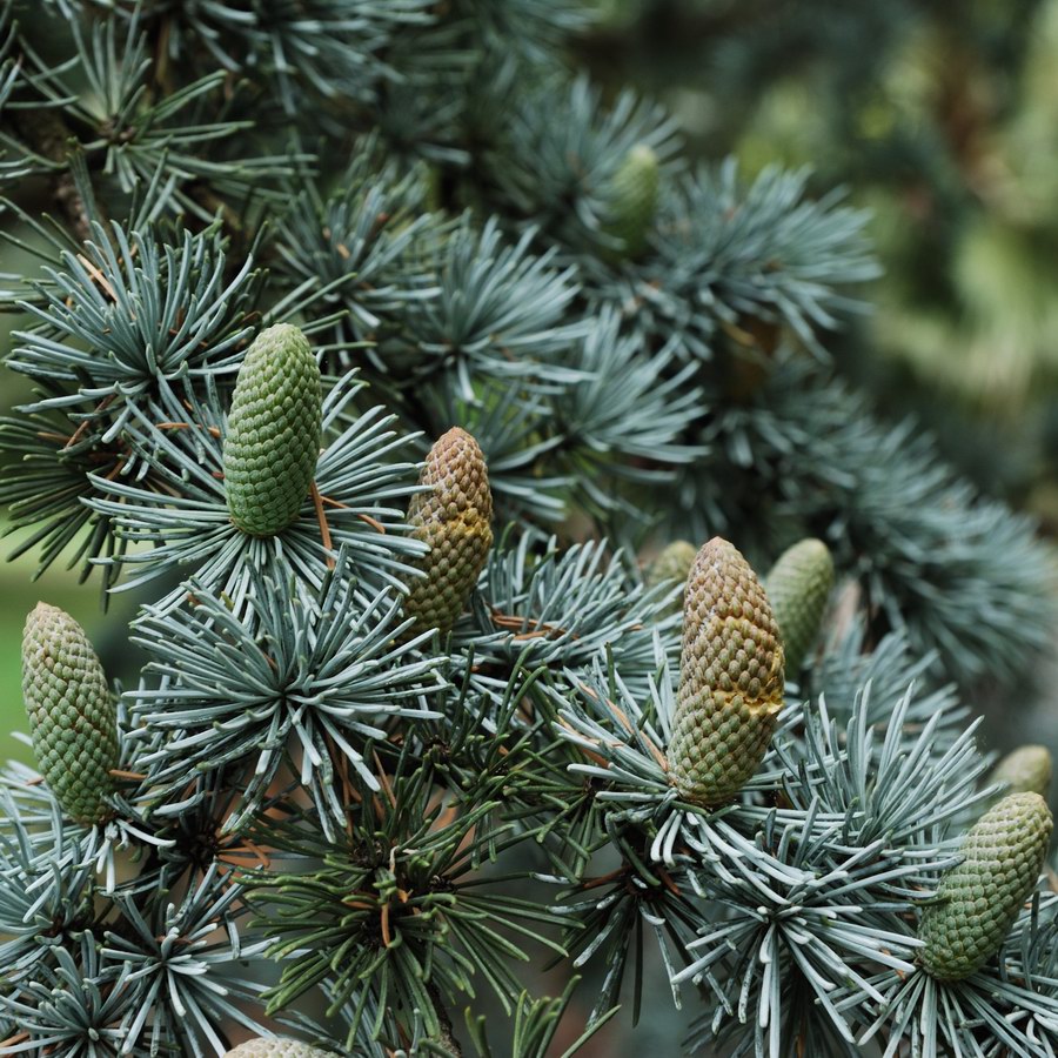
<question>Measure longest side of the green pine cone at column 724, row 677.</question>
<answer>2.9 inches</answer>
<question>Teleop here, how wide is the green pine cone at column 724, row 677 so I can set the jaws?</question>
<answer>1.1 inches</answer>
